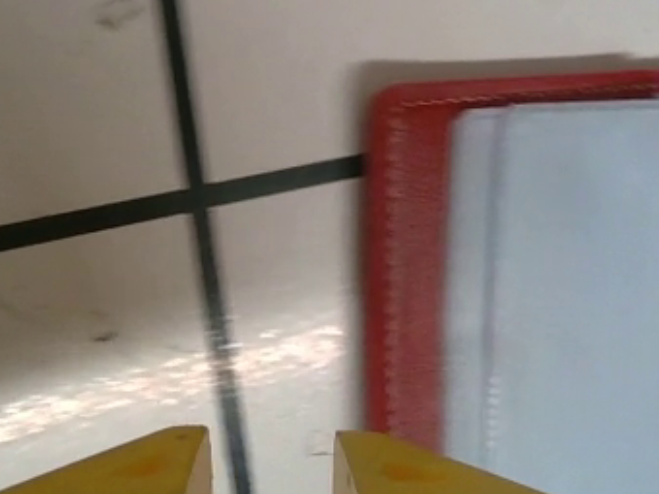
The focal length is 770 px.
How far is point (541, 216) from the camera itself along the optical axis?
0.449ft

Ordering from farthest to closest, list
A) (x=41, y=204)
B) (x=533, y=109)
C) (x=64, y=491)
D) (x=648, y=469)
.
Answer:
1. (x=648, y=469)
2. (x=533, y=109)
3. (x=41, y=204)
4. (x=64, y=491)

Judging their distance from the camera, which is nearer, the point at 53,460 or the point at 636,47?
the point at 53,460

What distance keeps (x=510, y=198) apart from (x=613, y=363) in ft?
0.140

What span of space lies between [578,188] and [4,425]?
104mm

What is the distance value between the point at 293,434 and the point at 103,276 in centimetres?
4.6

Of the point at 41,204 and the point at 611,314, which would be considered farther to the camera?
the point at 611,314

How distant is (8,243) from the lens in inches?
4.36

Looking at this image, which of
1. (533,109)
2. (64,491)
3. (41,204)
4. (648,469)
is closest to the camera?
(64,491)

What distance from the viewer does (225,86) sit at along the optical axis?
117mm

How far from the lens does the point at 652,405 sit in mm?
161

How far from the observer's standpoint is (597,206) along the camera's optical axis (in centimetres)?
14.1

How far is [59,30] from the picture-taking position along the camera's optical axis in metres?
0.105

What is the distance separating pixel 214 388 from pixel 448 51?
7.0 cm

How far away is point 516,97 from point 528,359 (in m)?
0.047

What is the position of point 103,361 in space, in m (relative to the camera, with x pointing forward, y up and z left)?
(0.121, -0.018, 0.036)

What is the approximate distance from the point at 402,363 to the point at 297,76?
53 millimetres

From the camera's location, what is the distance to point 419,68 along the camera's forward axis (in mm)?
130

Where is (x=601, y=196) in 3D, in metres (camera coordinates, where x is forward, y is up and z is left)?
(0.141, 0.009, -0.048)

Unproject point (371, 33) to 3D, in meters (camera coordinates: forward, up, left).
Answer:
(0.125, 0.035, -0.007)

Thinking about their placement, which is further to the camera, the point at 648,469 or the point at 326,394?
the point at 648,469

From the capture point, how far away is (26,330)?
0.115 metres

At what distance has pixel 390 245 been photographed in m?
0.131
